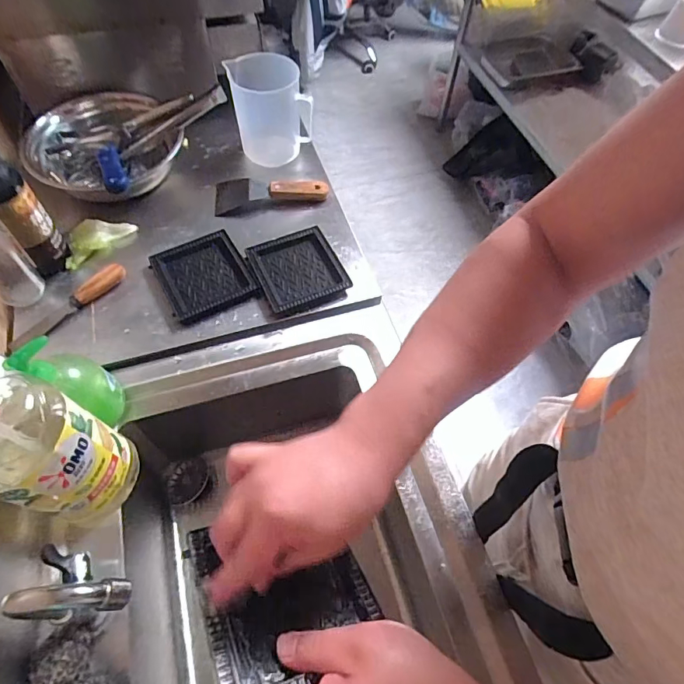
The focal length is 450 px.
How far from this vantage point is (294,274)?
2.362 ft

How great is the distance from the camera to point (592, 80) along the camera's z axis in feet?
5.64

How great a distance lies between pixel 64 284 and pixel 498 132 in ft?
6.58

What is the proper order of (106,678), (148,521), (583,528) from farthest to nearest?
(148,521)
(106,678)
(583,528)

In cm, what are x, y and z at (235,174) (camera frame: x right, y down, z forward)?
(-19.7, -30.9, 83.8)

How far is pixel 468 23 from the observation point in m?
2.16

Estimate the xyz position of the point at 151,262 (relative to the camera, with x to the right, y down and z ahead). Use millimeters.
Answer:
(-293, -123, 700)

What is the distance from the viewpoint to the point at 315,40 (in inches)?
90.89

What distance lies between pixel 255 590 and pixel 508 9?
7.934ft

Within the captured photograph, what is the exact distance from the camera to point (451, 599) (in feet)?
1.61

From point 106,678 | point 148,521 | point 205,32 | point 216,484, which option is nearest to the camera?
point 106,678

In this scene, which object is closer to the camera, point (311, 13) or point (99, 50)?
point (99, 50)

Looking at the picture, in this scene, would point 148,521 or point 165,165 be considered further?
point 165,165

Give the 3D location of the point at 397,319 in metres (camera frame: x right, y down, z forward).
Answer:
(0.219, -0.090, 1.789)

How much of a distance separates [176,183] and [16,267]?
31.9 centimetres

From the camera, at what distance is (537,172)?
6.238 ft

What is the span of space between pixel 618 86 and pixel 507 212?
577mm

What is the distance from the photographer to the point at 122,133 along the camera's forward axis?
765 millimetres

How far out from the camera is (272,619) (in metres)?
0.35

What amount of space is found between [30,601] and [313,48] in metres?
2.60

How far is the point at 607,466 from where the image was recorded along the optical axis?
300 mm

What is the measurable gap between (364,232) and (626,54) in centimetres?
117.4

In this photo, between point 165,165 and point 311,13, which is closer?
point 165,165
